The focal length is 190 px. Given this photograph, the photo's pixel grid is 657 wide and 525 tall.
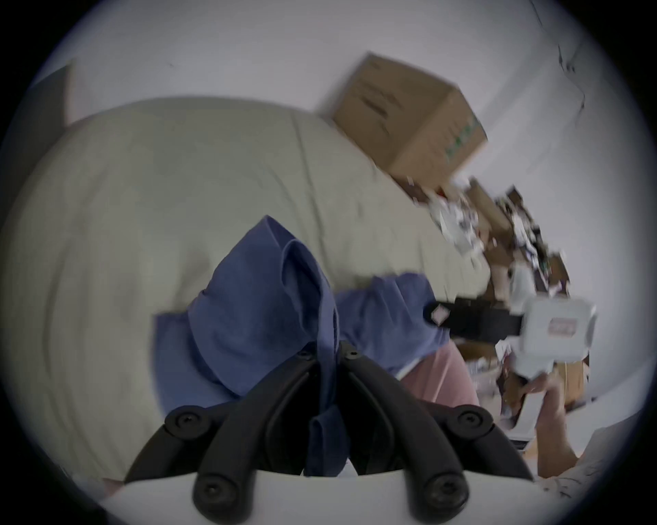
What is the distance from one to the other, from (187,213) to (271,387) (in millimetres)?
304

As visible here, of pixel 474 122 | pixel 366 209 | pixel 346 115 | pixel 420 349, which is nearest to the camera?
pixel 420 349

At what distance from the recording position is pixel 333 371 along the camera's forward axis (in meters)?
0.089

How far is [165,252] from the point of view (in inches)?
8.09

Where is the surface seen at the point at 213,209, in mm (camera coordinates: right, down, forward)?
(-190, -89, 279)

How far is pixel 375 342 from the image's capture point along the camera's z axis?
23.6 cm

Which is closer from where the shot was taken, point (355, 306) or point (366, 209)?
point (355, 306)

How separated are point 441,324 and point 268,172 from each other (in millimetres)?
429

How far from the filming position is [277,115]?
2.111 ft

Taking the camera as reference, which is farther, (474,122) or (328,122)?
(328,122)

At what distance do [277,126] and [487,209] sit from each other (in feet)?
5.163

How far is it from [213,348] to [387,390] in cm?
15.6

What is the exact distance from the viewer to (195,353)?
0.154 m

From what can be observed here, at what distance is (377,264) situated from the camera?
0.382 m

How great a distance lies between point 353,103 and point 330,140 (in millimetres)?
344

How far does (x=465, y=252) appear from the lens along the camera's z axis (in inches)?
25.46

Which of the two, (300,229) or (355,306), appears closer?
(355,306)

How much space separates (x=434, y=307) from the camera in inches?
8.38

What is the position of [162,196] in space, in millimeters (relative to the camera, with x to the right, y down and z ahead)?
(-286, -115, 241)

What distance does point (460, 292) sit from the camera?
49.9 cm

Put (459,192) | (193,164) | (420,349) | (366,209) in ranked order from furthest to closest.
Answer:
(459,192)
(366,209)
(193,164)
(420,349)

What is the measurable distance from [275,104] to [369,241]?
2.967ft

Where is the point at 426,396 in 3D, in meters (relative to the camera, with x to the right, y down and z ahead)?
(0.168, 0.230, 0.256)
